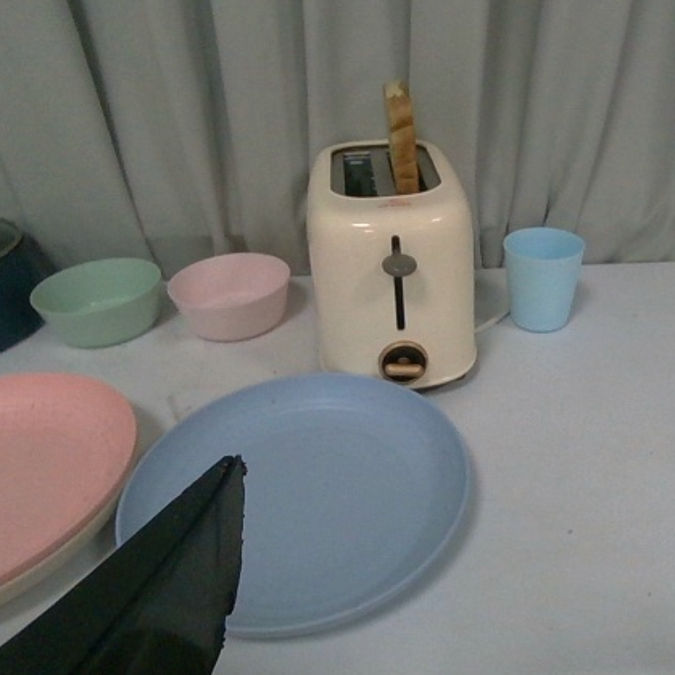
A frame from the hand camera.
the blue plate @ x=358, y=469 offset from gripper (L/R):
Left: 6.1 cm.
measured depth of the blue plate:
46.9 cm.
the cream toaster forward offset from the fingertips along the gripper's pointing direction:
35.6 cm.
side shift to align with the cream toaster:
Left: 3.8 cm.
